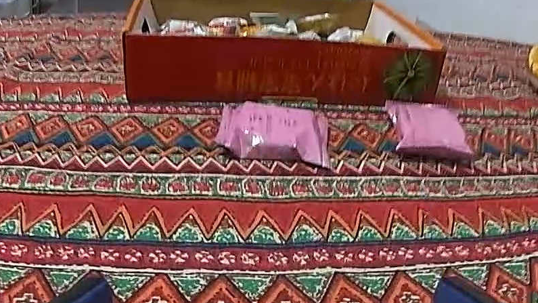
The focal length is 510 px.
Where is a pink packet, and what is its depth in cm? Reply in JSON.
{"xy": [264, 132], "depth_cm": 40.9}
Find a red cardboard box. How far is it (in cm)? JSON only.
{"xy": [163, 68], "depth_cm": 46.6}
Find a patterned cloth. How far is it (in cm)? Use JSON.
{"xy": [276, 291], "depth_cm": 27.8}
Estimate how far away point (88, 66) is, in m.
0.555
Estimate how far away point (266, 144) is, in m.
0.402
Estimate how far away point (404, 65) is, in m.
0.503
